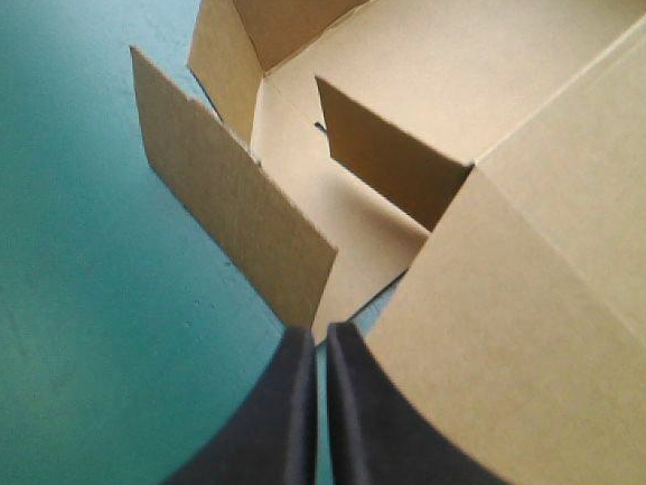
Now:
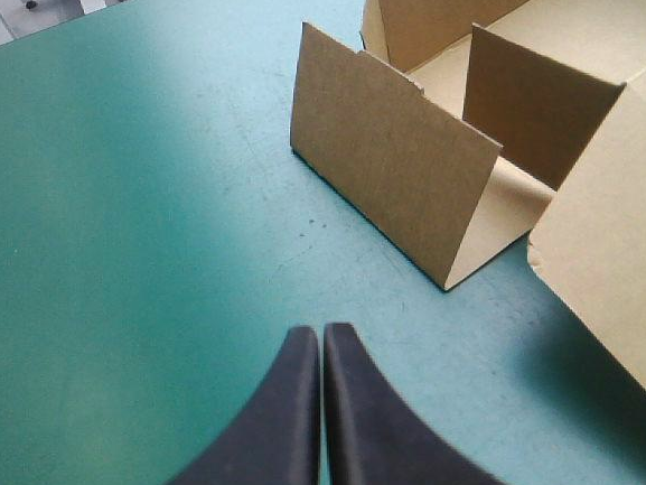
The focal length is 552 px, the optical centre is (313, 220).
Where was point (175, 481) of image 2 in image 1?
on the gripper
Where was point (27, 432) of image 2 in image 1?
out of view
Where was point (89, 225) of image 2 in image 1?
out of view
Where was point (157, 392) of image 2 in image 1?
out of view
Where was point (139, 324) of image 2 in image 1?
[16, 467]
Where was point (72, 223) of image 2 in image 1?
out of view
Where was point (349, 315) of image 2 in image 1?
hidden
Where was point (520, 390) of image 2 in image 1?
hidden
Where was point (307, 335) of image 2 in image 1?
on the gripper
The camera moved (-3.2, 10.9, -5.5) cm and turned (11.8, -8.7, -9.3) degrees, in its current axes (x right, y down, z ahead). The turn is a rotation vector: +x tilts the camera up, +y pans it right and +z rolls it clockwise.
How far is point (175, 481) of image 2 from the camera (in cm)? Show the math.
In image 1: it moves with the camera, so can't triangulate
Estimated depth ≈ 6.6 cm
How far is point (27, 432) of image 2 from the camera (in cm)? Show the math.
In image 1: out of view, so can't triangulate
Estimated depth ≈ 32.6 cm
